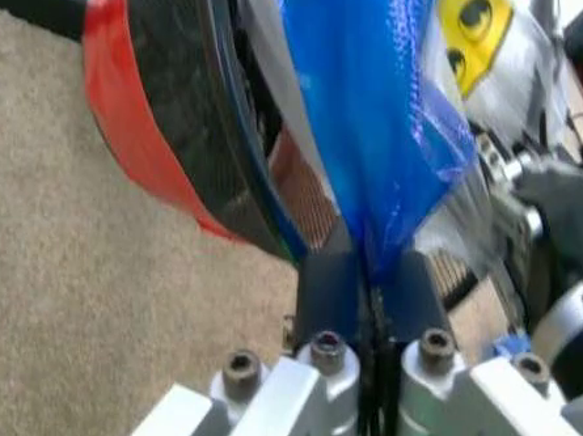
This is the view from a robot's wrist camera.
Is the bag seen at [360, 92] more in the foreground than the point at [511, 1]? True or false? true
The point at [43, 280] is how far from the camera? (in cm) It's roughly 41 centimeters from the lens.
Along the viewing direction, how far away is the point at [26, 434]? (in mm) Its depth is about 354 millimeters.
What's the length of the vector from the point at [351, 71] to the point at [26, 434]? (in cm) Around 38 centimeters.
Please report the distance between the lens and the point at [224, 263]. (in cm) 53 centimeters.
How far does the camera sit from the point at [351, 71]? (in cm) Estimated at 10 centimeters.
